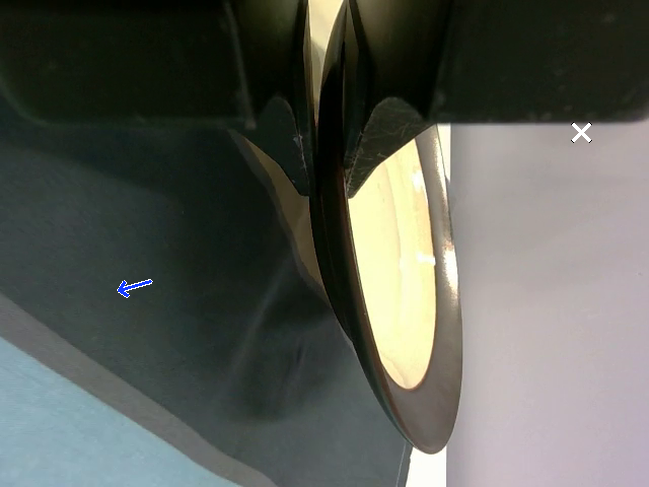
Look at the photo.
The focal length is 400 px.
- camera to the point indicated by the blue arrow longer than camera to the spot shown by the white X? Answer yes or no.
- no
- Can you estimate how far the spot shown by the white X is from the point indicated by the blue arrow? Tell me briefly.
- Around 62.8 cm.
